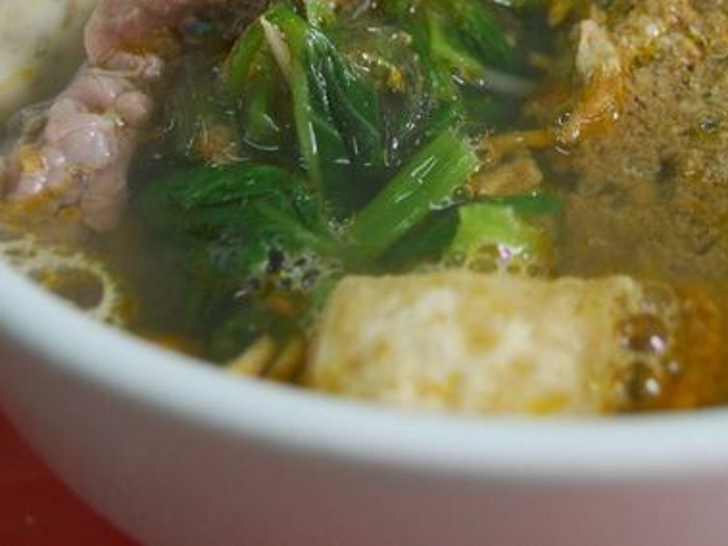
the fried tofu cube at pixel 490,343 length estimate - 3.9 cm
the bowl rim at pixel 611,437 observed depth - 23.6 cm
